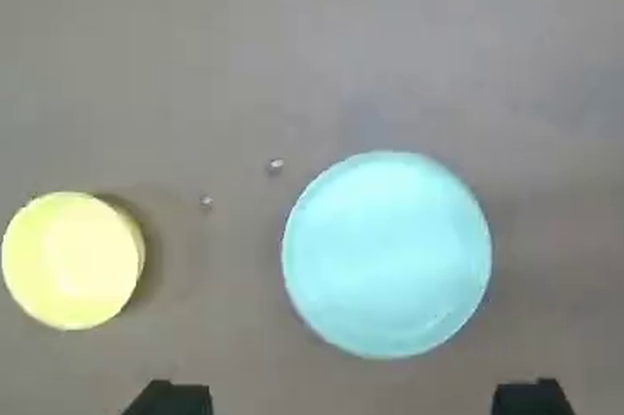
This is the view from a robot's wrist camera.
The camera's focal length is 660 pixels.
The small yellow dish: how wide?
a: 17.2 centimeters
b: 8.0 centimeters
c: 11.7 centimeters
c
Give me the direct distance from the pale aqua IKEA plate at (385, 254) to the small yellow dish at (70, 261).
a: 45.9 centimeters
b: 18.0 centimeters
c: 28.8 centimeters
c
